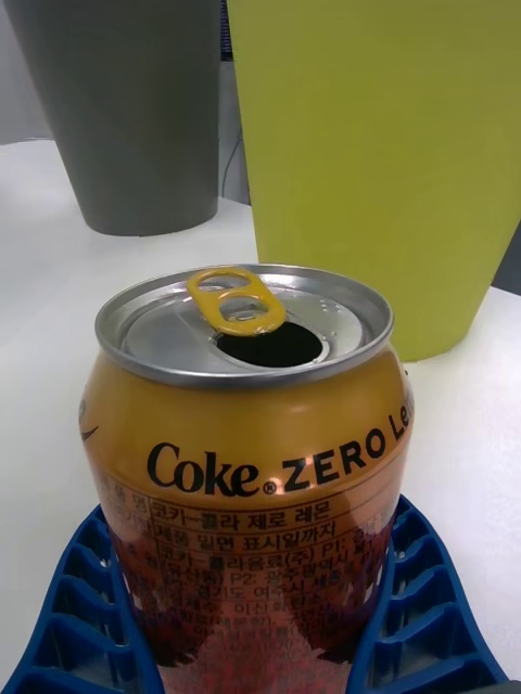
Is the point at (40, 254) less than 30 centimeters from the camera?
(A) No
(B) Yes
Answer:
(A) No
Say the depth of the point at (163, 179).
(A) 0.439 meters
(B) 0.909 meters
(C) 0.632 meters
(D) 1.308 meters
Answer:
(A) 0.439 meters
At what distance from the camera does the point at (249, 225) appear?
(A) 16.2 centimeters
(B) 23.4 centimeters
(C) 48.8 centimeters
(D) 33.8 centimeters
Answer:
(C) 48.8 centimeters
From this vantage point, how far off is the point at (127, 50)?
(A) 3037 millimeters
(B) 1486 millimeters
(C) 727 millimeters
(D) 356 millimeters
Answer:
(D) 356 millimeters
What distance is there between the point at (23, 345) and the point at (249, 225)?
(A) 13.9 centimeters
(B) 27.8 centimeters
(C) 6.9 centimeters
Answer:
(B) 27.8 centimeters
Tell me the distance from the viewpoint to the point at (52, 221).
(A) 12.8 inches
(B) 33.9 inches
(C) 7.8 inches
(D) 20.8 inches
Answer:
(D) 20.8 inches
